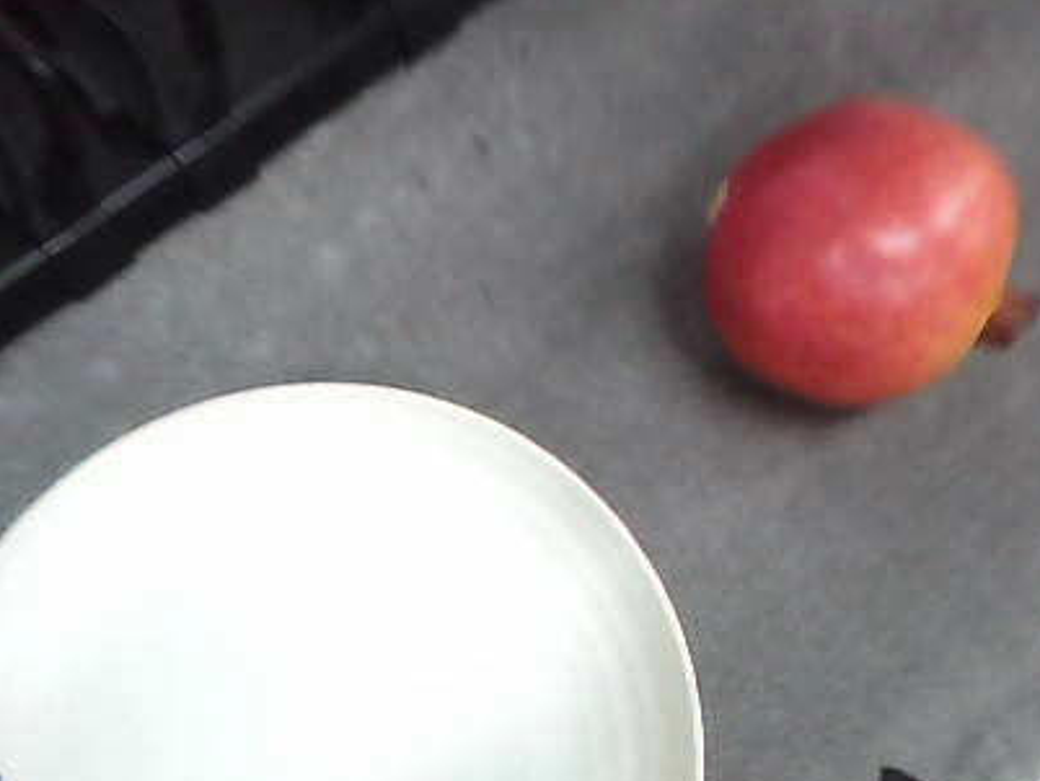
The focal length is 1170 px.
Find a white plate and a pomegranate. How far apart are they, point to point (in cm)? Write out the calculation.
White plate: pixel (322, 676), depth ≈ 32.9 cm
Pomegranate: pixel (862, 231), depth ≈ 30.1 cm
Offset in the image plane ≈ 18.3 cm
Depth offset = 32.9 − 30.1 = 2.8 cm
Straight-line distance = √(offset in the image plane² + depth offset²) = √(18.3² + 2.8²) = 18.5 cm
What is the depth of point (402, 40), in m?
0.405
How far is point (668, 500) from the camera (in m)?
0.350
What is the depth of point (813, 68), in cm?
40.5
